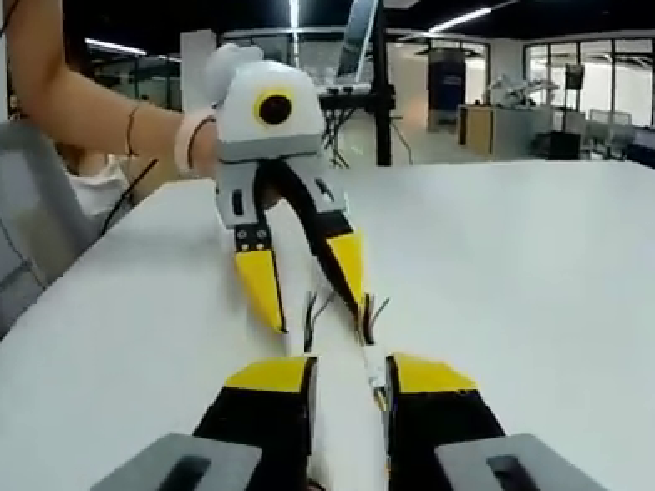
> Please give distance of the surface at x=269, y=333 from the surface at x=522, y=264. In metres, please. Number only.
0.221
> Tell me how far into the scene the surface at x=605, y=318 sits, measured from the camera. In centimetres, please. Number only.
19.4
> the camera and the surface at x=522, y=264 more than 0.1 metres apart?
Yes.
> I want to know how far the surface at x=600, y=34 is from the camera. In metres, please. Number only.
3.569
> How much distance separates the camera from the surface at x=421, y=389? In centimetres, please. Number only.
8.8
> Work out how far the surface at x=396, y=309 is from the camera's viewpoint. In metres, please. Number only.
0.242
